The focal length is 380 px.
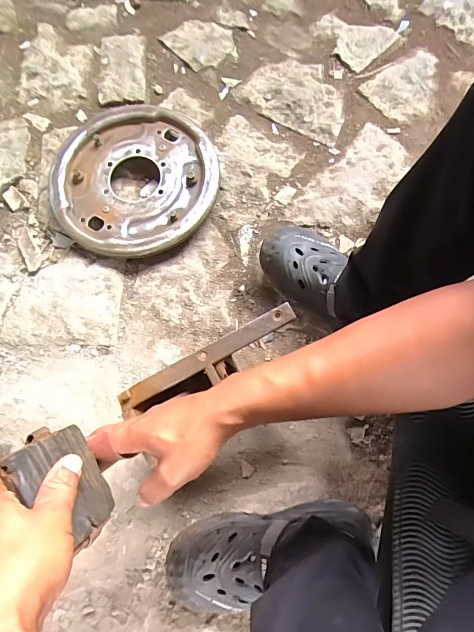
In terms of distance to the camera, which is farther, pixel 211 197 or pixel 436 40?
pixel 436 40

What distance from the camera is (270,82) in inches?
29.76

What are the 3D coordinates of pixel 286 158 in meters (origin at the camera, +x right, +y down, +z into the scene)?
(0.094, -0.297, 0.719)

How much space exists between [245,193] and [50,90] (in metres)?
0.459

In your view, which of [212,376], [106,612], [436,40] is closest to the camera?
[212,376]

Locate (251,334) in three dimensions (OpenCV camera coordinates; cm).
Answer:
(1.9, 2.4, 48.0)

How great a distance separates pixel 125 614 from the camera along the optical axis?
53.4 centimetres

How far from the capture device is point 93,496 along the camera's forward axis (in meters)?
0.313

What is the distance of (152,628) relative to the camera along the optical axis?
20.59 inches

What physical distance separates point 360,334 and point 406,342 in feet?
0.113

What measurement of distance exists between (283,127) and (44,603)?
30.07 inches

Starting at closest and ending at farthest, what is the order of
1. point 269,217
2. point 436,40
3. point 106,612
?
point 106,612
point 269,217
point 436,40

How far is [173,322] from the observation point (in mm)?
645

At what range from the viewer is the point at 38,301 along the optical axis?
2.083ft

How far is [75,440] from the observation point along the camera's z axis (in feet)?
1.071

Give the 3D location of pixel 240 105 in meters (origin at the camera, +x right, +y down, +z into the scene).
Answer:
(0.006, -0.418, 0.752)

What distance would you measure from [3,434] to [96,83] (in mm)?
678

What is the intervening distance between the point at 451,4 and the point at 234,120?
0.520 meters

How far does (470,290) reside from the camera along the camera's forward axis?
269 millimetres

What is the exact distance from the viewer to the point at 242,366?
618 mm

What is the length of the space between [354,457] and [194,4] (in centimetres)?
96.5

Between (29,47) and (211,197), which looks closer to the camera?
(211,197)

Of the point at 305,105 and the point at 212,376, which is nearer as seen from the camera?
the point at 212,376
